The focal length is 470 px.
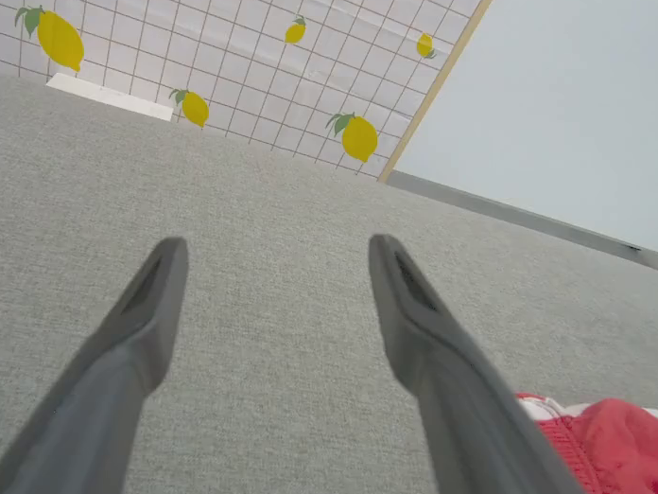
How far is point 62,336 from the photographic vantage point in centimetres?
18.2

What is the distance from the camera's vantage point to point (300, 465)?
0.192m

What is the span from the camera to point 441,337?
8.4 cm

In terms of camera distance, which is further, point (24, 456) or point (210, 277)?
point (210, 277)

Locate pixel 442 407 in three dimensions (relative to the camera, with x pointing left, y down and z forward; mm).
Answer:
(-17, 25, 76)

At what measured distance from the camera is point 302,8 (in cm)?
76.5

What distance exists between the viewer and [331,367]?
23.6 cm

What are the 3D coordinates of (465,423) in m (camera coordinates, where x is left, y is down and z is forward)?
(-0.019, 0.025, 0.071)

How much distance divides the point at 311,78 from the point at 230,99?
0.518ft

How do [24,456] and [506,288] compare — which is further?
[506,288]

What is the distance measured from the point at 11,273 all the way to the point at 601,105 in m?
1.308

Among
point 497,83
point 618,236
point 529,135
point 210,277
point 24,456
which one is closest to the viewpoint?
point 24,456

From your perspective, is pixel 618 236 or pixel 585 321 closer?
pixel 585 321

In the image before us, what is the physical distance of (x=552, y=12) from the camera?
3.290ft

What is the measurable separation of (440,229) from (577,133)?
992 mm

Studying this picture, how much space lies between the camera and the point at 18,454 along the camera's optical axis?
0.057 meters

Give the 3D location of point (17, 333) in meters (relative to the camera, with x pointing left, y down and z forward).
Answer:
(0.127, 0.036, 0.175)

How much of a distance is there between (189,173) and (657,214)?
1529 mm

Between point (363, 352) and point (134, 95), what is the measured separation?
0.755m

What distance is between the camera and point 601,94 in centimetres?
115.3

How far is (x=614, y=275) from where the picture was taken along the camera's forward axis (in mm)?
507

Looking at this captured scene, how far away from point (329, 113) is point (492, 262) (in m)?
0.583

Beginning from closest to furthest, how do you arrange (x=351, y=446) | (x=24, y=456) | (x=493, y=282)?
(x=24, y=456), (x=351, y=446), (x=493, y=282)
